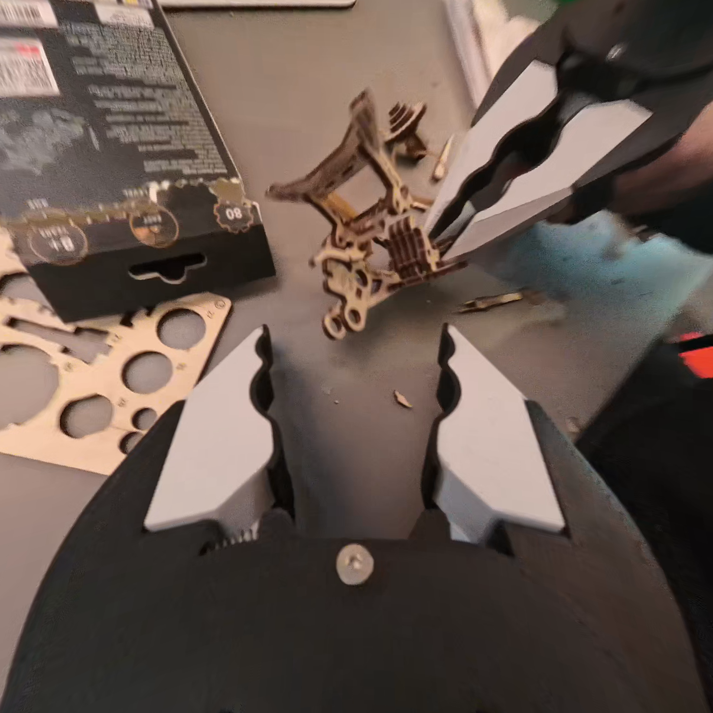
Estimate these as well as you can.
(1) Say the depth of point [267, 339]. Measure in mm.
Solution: 121 millimetres
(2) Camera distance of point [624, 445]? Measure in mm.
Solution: 184 millimetres
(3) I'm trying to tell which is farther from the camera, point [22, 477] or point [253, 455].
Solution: point [22, 477]
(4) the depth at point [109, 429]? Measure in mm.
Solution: 125 millimetres
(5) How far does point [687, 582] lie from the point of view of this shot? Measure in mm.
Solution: 116 millimetres
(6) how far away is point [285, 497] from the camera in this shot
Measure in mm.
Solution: 137 millimetres
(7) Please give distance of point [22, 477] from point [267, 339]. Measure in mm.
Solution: 107 millimetres
